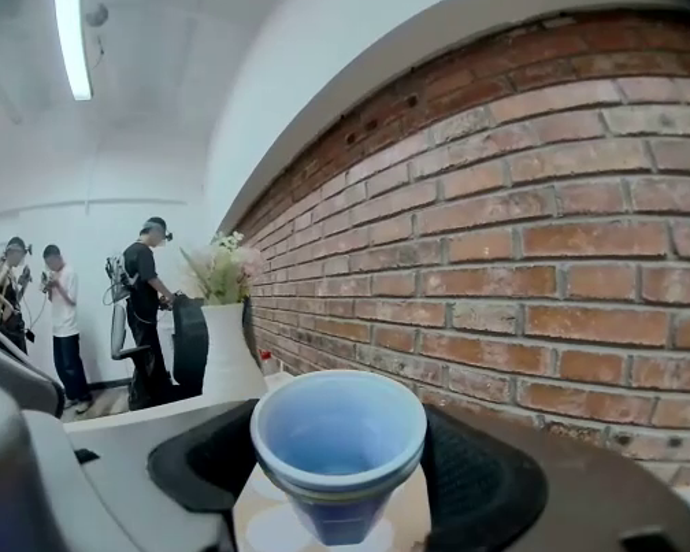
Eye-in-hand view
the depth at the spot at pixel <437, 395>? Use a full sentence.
The distance between the lens and the spot at pixel <437, 395> is 35.1 centimetres.
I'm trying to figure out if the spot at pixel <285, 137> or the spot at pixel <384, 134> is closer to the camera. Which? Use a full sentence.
Measured from the camera, the closer of the spot at pixel <285, 137> and the spot at pixel <384, 134> is the spot at pixel <384, 134>.
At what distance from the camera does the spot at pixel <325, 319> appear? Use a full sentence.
The spot at pixel <325, 319> is at a depth of 62.6 centimetres.
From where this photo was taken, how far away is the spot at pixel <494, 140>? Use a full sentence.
The spot at pixel <494, 140> lies at roughly 28.4 centimetres from the camera.
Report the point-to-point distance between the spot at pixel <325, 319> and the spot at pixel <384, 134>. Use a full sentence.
A straight line from the spot at pixel <325, 319> to the spot at pixel <384, 134> would be 52.9 centimetres long.
